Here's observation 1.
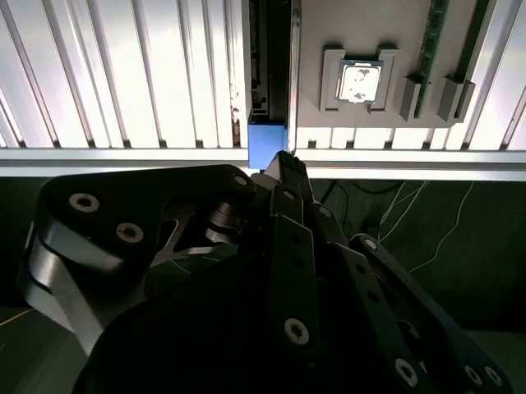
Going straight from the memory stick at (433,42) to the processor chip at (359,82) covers 6.3 cm.
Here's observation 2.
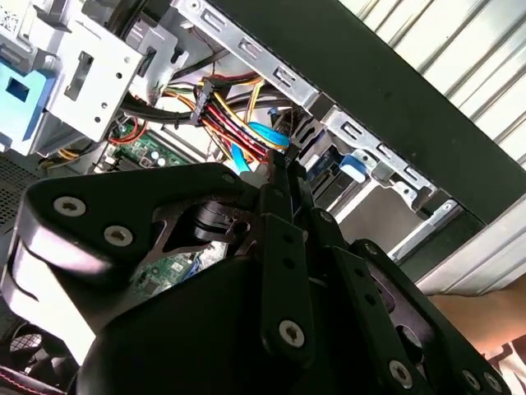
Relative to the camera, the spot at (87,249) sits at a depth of 6.4 cm.
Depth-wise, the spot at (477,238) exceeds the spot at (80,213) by 33.3 cm.
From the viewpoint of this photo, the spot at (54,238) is 6.4 cm away.
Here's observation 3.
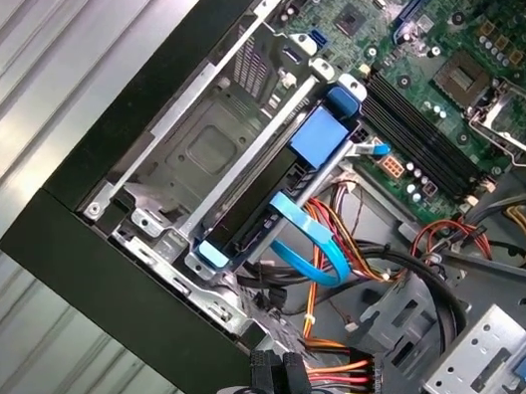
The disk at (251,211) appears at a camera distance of 21.0 cm.
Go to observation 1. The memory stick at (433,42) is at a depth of 26.0 cm.
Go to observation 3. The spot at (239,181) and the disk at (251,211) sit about 1.8 cm from each other.
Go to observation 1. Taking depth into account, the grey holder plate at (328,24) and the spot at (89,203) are 26.5 cm apart.
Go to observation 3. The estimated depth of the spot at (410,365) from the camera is 34.7 cm.
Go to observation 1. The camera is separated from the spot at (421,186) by 133.8 cm.
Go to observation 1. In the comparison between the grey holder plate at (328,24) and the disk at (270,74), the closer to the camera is the disk.
